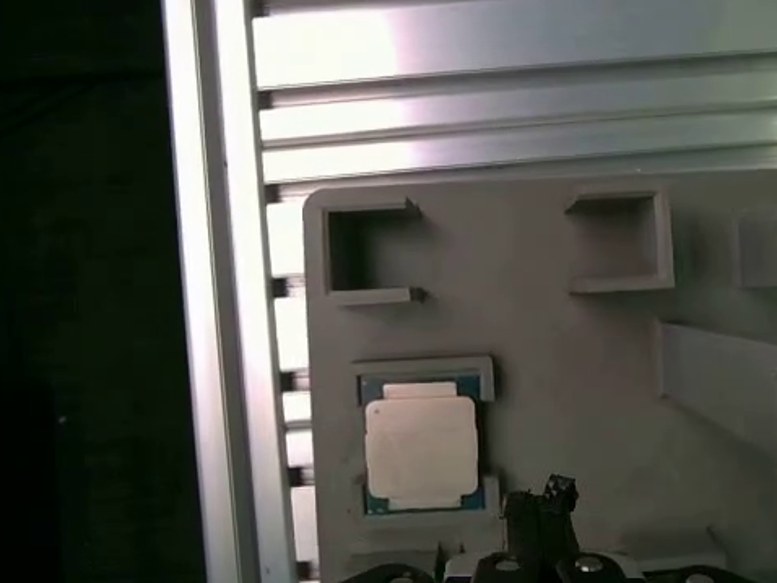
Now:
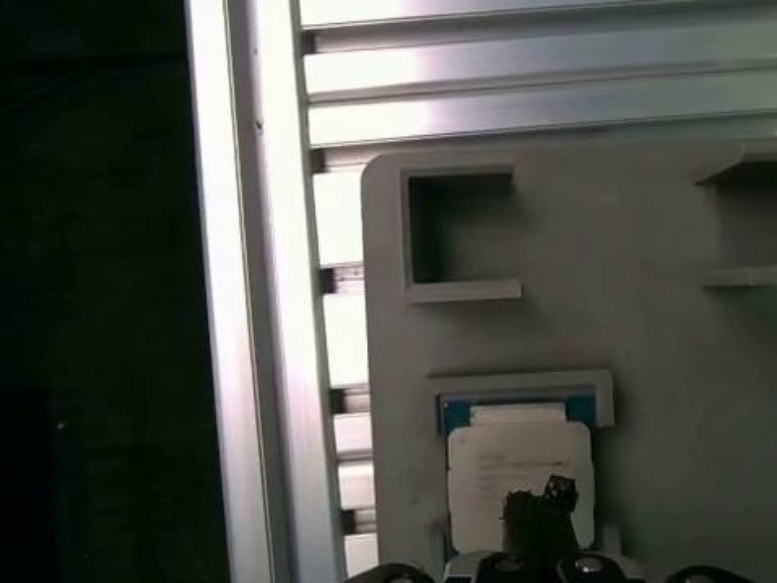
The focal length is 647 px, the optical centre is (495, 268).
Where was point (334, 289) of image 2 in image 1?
[285, 294]
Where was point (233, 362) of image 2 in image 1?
[204, 352]
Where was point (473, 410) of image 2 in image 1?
[386, 387]
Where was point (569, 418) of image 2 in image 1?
[459, 393]
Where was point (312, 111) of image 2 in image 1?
[266, 154]
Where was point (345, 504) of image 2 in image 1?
[291, 463]
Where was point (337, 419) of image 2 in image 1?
[285, 396]
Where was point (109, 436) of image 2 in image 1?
[108, 429]
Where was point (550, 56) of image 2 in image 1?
[453, 110]
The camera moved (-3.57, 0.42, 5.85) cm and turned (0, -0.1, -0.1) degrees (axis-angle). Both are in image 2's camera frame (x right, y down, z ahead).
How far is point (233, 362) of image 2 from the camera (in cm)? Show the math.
Match in image 1: (204, 352)
Lens distortion: small
Corrected for the turn = (204, 352) rotated by (0, 0.1, 0.1) degrees = (205, 351)
Disparity in x = 205 - 233 = -28 px
Pixels from centre = 205 - 495 = -290 px
Depth = (focal length · move right - pixels from centre · move ahead) / disparity = (647 · (-3.57) - (-290) · 5.85) / (-28) = (-2309.79 - (-1696.5)) / (-28) = -613.29 / (-28) = 21.9 cm
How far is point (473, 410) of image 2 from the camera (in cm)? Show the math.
Match in image 1: (386, 387)
Lens distortion: small
Corrected for the turn = (386, 387) rotated by (0, 0.1, 0.1) degrees = (387, 387)
Disparity in x = 387 - 473 = -86 px
Pixels from centre = 387 - 495 = -108 px
Depth = (focal length · move right - pixels from centre · move ahead) / disparity = (647 · (-3.57) - (-108) · 5.85) / (-86) = (-2309.79 - (-631.8)) / (-86) = -1677.99 / (-86) = 19.5 cm
